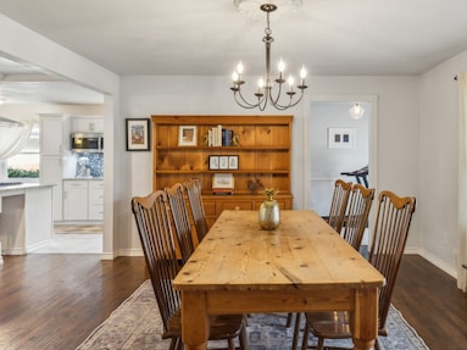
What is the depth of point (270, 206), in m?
2.781
